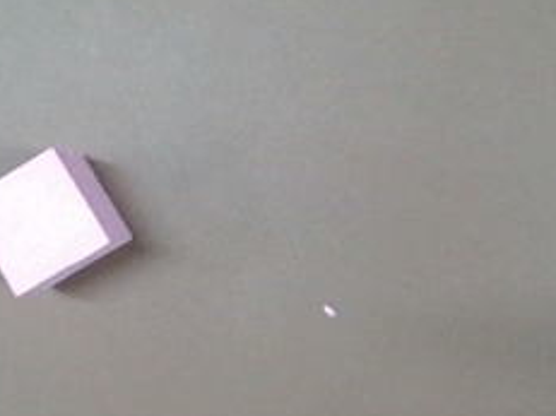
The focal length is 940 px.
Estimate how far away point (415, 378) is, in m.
0.57
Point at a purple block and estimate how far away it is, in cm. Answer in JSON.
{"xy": [49, 224], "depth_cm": 50.4}
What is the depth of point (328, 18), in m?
0.55
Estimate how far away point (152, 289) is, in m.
0.57
